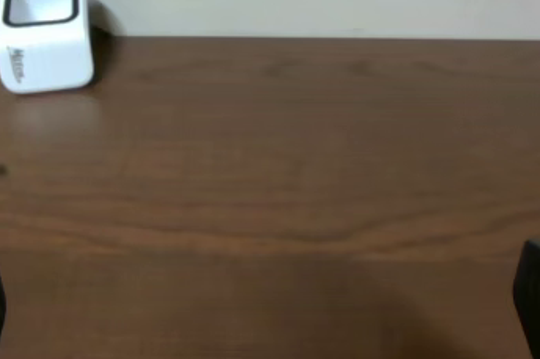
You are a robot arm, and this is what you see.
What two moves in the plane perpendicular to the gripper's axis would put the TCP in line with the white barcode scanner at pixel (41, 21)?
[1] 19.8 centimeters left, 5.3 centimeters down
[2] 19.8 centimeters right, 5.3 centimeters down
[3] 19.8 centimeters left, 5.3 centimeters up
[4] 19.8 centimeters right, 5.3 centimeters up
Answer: 1
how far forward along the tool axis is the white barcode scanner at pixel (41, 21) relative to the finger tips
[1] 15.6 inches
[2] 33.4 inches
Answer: 1
